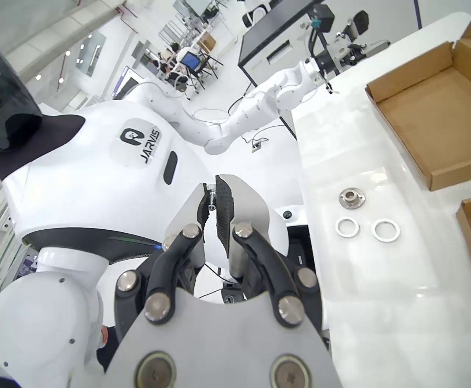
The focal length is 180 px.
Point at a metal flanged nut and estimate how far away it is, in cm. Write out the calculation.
Position in the image: (352, 198)
Edges: (352, 187), (352, 209)
Apparent span = 209 − 187 = 22 px
Actual span ≈ 5.2 cm
Depth = focal length × actual span ÷ apparent span = 180 × 5.2 ÷ 22 = 42.5 cm
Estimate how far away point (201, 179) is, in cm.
37.4
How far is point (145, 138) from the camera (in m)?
0.283
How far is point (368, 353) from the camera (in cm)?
28.7
